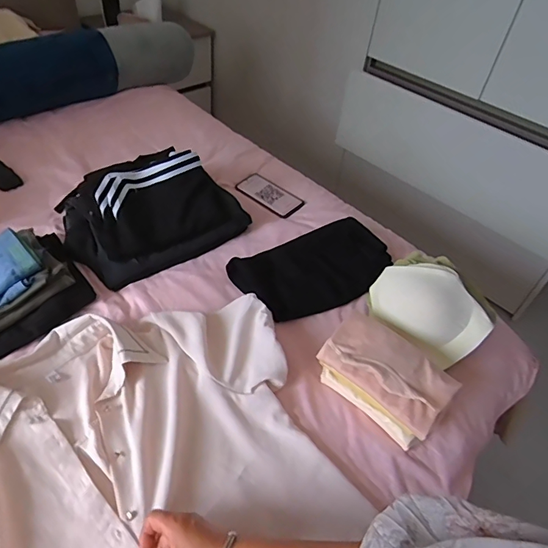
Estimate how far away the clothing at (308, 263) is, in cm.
83.4
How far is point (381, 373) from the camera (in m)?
0.637
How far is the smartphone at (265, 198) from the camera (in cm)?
104.5
